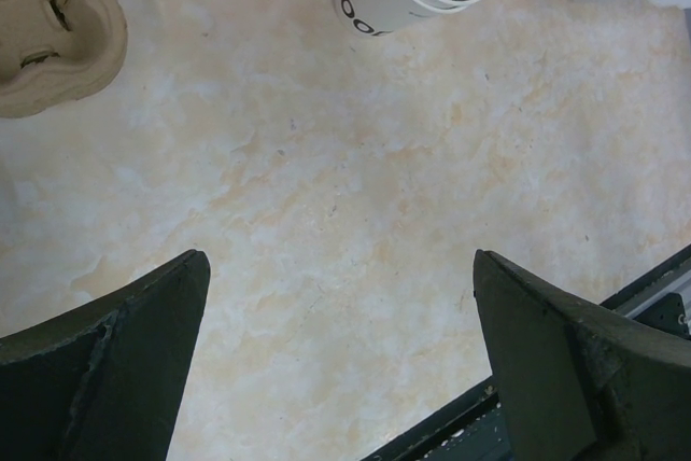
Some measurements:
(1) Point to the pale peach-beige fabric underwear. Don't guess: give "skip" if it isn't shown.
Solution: skip
(2) Find the pulp cup carrier and give the pixel. Don't guess: give "skip" if it isn't shown.
Solution: (4, 30)
